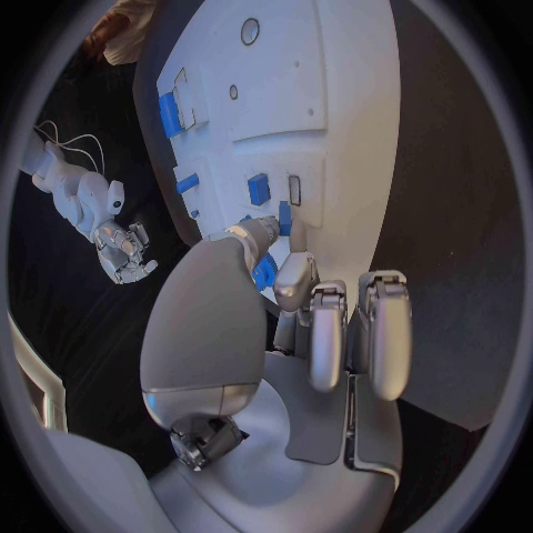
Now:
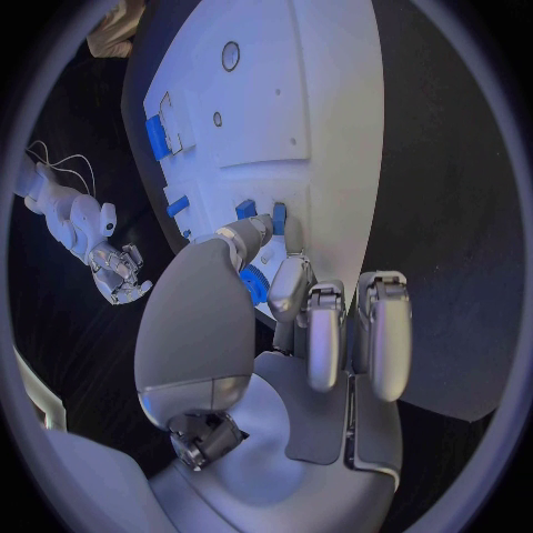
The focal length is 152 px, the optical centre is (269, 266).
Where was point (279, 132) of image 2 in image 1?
[296, 103]
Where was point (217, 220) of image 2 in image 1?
[226, 196]
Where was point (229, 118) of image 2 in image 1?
[245, 90]
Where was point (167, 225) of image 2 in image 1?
[174, 208]
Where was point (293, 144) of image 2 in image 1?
[310, 115]
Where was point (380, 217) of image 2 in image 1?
[396, 194]
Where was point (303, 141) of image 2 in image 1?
[321, 112]
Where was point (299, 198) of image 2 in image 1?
[314, 170]
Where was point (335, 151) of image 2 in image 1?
[353, 124]
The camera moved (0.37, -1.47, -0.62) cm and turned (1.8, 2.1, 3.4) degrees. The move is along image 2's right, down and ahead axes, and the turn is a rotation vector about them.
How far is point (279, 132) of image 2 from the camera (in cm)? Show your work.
Match in image 1: (296, 103)
Lens distortion: too large to triangulate
Depth by eye ~ 9.4 cm
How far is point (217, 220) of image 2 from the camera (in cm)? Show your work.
Match in image 1: (226, 196)
Lens distortion: too large to triangulate
Depth by eye ~ 22.3 cm
